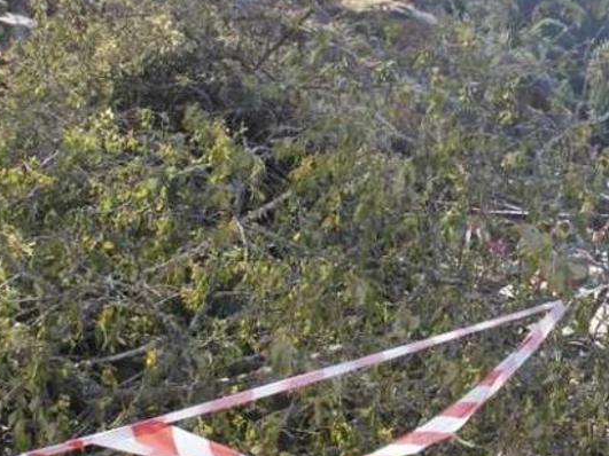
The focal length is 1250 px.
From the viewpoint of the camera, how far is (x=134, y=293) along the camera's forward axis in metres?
4.11

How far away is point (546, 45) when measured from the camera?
6.22 meters

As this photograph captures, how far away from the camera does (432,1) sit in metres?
6.90

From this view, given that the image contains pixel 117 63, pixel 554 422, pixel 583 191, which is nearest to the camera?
pixel 554 422

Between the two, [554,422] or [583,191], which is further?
[583,191]

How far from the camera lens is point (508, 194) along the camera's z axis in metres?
4.76

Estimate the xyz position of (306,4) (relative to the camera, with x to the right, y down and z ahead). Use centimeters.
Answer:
(1, -111, 622)

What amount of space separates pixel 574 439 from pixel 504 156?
132cm

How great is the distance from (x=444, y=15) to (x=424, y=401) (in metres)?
2.62

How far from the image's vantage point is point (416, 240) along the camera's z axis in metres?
4.28

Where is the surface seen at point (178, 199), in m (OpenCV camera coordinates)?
(-0.45, -0.10, 4.58)

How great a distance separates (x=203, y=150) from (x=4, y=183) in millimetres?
799

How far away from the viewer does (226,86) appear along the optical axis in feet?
18.8

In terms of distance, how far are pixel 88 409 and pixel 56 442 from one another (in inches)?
11.5

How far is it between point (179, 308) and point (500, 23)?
253 cm

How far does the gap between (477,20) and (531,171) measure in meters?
1.58

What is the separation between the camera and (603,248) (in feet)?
14.8

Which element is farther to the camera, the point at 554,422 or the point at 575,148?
the point at 575,148

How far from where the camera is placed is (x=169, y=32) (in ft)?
18.7

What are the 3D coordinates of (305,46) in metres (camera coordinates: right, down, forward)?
(0.01, -0.89, 6.15)

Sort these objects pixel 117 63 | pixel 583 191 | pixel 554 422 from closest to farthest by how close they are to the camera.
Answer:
pixel 554 422 → pixel 583 191 → pixel 117 63

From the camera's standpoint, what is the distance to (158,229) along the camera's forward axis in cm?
419

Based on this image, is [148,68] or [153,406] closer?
[153,406]
